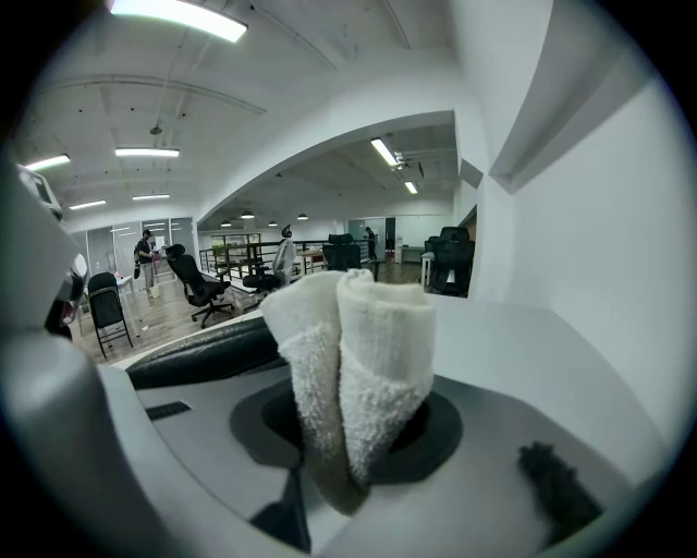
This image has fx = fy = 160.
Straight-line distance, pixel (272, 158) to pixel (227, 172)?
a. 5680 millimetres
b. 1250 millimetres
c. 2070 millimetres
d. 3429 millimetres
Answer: c.
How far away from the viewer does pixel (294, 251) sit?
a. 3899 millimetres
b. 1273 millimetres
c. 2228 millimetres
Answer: c.
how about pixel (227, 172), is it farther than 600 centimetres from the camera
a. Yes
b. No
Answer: b.
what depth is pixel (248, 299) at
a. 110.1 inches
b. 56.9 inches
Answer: a.
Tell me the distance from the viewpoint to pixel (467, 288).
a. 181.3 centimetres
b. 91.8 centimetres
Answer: a.
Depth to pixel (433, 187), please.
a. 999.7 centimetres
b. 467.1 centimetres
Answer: b.
